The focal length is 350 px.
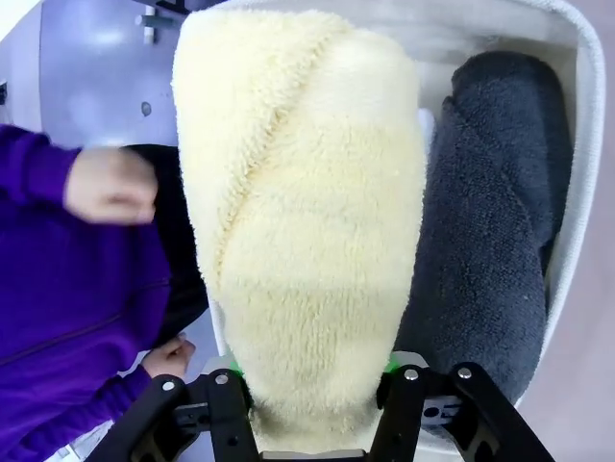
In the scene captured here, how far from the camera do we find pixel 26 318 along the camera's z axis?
308 millimetres

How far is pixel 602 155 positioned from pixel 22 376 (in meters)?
0.63

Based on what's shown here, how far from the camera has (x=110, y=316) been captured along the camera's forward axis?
42.1cm

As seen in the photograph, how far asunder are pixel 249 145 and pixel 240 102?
1.0cm

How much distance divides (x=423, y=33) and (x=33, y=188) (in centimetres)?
40.9

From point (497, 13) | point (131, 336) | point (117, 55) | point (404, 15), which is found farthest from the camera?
point (117, 55)

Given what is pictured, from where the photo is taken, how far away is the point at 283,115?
7.7 centimetres

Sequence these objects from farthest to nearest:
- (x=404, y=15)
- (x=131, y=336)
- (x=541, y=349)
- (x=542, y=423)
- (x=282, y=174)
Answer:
1. (x=131, y=336)
2. (x=542, y=423)
3. (x=404, y=15)
4. (x=541, y=349)
5. (x=282, y=174)

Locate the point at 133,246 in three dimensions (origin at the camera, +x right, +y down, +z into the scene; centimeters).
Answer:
(-25.2, 1.5, 46.5)

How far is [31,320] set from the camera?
314 mm

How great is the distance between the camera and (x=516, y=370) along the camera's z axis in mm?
141

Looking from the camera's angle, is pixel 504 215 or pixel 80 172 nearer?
pixel 504 215

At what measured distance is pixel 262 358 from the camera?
9.3 cm

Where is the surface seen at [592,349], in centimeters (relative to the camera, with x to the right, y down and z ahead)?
(26.5, 10.5, 23.3)

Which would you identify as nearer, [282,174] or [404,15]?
[282,174]

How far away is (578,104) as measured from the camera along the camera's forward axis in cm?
11.0

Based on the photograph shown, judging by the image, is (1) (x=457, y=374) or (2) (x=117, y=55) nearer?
(1) (x=457, y=374)

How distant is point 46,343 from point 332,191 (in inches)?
17.32

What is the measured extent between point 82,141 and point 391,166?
2325 millimetres

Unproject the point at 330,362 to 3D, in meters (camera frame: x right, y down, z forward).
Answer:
(0.006, 0.035, 0.092)

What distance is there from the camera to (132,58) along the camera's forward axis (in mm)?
1447

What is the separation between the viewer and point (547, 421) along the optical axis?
27.1cm

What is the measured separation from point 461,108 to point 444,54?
0.219 ft
